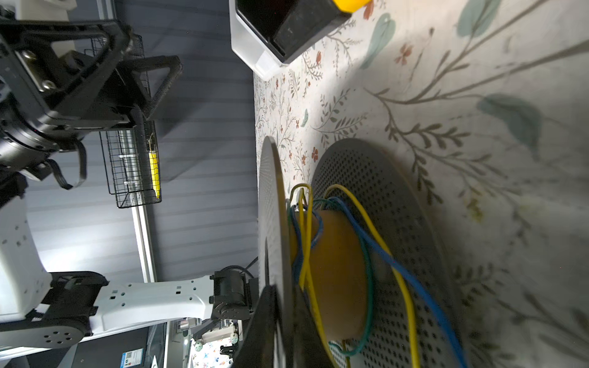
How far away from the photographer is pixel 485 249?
3.29 inches

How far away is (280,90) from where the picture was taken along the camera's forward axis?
35.9 cm

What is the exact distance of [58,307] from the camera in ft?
1.09

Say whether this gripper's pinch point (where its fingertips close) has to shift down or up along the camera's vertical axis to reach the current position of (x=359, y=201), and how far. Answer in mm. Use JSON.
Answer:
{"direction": "up", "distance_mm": 36}

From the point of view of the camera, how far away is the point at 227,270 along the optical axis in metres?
0.46

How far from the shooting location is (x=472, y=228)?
0.288 ft

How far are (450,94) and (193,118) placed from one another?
0.68 metres

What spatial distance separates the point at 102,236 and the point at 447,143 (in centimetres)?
86.4

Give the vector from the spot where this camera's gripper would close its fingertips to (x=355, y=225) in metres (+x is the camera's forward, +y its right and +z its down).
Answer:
(0.045, 0.049, -0.021)

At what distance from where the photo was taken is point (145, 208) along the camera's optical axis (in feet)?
2.16

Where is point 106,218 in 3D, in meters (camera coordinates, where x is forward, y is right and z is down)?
(0.638, -0.548, 0.113)

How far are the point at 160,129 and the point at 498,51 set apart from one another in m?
0.72

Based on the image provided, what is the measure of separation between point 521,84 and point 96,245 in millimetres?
908

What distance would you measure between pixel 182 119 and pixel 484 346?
72.5cm

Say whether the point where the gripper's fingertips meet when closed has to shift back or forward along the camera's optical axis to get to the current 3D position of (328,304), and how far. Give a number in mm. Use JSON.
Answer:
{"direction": "forward", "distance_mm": 32}

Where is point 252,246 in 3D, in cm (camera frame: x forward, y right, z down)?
(79.8, -12.3, 24.2)

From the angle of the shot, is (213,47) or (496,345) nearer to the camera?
(496,345)

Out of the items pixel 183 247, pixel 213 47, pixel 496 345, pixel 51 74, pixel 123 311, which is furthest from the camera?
pixel 183 247

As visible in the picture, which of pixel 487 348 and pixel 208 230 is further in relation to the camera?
pixel 208 230

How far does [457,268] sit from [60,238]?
91.5cm

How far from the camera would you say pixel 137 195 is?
2.060 ft

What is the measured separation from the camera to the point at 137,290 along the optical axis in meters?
0.39

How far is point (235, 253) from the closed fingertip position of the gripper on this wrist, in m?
0.74

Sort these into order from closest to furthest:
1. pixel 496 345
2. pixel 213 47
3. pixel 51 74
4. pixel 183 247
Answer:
1. pixel 496 345
2. pixel 51 74
3. pixel 213 47
4. pixel 183 247

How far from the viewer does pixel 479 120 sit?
0.08 metres

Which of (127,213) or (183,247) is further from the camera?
(183,247)

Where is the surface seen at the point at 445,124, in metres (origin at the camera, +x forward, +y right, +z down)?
(0.096, 0.075, -0.024)
